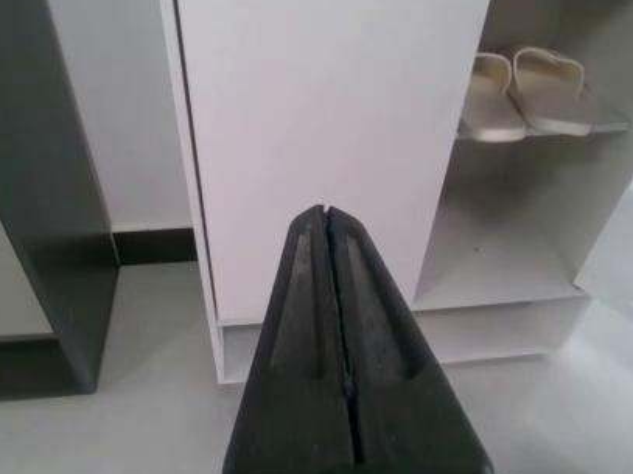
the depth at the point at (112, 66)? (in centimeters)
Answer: 60.8 centimeters
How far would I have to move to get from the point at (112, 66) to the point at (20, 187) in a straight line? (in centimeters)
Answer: 22.0 centimeters
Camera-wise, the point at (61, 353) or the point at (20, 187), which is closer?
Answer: the point at (20, 187)
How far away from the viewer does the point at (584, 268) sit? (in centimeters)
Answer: 62.0 centimeters
